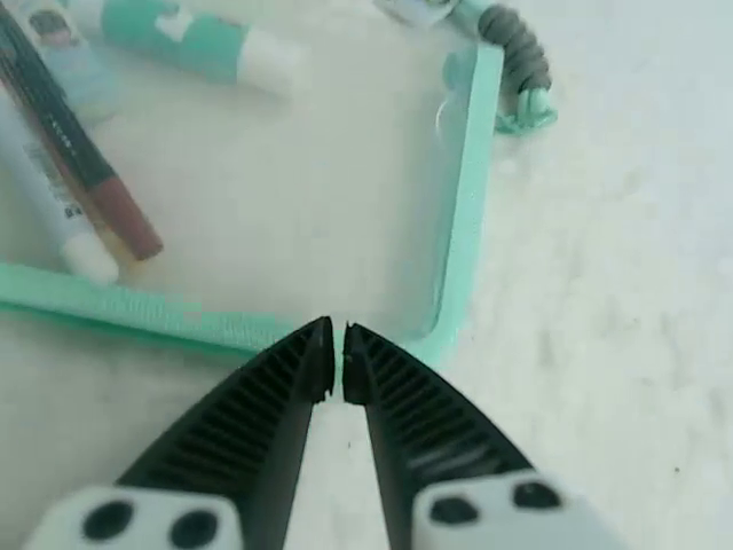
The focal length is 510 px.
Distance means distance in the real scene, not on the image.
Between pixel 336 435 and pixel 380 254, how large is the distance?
0.208 feet

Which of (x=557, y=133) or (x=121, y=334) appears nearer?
(x=121, y=334)

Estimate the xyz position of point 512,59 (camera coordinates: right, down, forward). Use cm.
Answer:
(5.6, -9.1, 21.9)

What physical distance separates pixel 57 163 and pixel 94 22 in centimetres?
7.0

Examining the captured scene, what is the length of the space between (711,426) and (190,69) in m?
0.230

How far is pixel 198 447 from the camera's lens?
92 mm

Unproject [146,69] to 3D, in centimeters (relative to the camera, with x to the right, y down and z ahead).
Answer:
(-8.9, -7.8, 19.8)

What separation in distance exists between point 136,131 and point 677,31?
250 mm

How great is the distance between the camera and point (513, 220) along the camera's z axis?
0.196m

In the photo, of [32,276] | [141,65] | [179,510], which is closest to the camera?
[179,510]

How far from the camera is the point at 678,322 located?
0.191m

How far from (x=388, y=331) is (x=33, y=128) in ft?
0.435

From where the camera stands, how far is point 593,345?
18.2 cm

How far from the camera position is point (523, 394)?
0.565 feet

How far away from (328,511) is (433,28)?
0.646 feet

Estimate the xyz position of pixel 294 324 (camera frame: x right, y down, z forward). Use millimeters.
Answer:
(-28, 16, 170)

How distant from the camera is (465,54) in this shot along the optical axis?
8.66 inches

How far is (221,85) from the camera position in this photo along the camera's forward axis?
0.657 feet

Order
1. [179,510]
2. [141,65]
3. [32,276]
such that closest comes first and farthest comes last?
1. [179,510]
2. [32,276]
3. [141,65]

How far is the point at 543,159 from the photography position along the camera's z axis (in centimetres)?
20.9

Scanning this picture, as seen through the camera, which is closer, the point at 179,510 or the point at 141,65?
the point at 179,510

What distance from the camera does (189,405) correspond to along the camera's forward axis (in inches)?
6.22

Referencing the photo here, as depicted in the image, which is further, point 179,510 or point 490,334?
point 490,334
